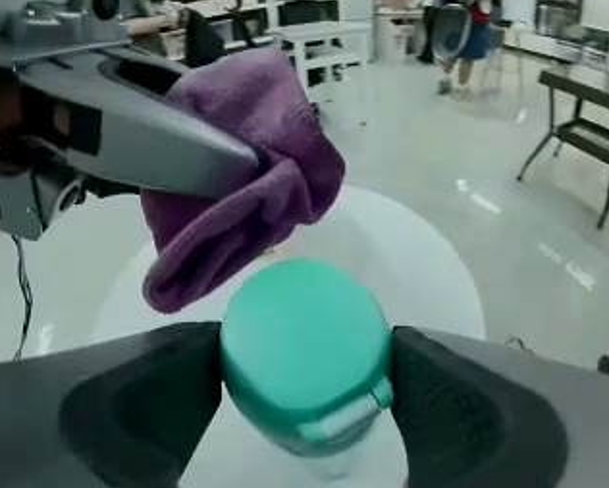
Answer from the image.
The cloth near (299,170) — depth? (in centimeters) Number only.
11.6
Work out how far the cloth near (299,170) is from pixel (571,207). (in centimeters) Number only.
187.6
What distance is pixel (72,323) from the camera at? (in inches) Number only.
47.8
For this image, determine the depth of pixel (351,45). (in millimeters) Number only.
3174
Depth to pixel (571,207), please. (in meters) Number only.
1.277
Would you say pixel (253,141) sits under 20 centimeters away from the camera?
Yes
